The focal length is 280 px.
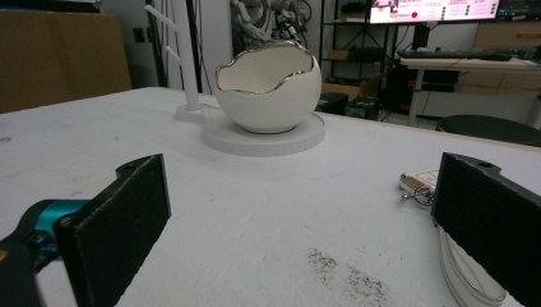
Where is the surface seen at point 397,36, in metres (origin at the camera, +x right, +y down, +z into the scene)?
(1.319, -1.206, 2.860)

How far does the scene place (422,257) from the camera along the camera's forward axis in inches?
6.82

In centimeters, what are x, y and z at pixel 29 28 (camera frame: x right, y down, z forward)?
(-108.9, -56.2, 125.1)

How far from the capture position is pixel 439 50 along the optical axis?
1.42m

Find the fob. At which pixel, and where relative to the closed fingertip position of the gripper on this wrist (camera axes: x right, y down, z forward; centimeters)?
[420,183], offset (11.6, 1.9, 11.8)

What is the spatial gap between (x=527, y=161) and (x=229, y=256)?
323mm

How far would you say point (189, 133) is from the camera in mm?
389

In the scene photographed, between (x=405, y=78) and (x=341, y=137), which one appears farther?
(x=405, y=78)

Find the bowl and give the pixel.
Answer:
(268, 90)

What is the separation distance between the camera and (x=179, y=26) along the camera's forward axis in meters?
0.39

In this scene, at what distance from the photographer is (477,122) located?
1007mm

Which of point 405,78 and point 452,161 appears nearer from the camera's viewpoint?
point 452,161

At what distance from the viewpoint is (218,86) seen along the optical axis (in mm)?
325

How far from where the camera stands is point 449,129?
0.95 m

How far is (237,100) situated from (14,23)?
1.50m

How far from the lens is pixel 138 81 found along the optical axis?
6.808 feet

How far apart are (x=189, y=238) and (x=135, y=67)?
2.18 meters

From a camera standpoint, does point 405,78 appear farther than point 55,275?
Yes

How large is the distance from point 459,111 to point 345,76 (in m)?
1.61
